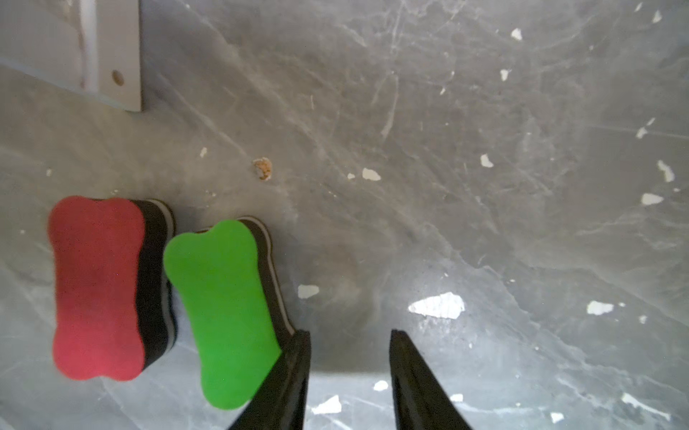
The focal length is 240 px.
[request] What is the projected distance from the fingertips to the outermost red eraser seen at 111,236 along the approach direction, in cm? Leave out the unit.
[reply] 2.2
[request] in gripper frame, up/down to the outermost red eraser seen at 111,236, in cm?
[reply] up by 3.3
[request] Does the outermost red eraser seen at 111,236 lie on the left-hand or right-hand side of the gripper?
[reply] left
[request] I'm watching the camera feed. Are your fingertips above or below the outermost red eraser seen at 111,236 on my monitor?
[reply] below
